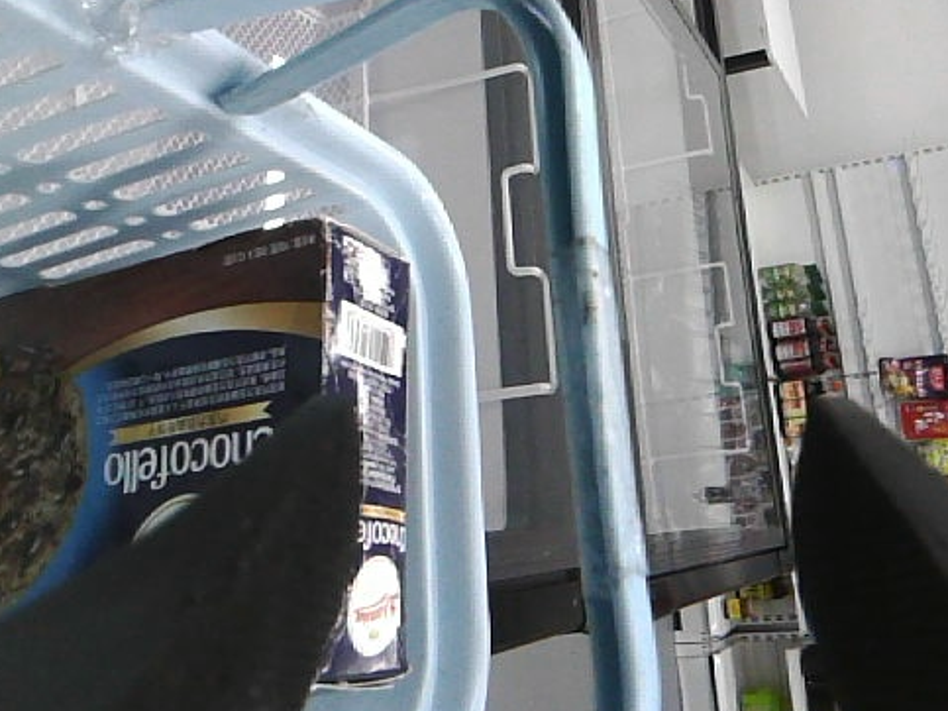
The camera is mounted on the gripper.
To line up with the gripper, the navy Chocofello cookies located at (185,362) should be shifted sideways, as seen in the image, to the right.
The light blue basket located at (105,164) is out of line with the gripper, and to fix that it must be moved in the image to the right.
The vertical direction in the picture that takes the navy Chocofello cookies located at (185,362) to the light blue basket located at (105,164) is up.
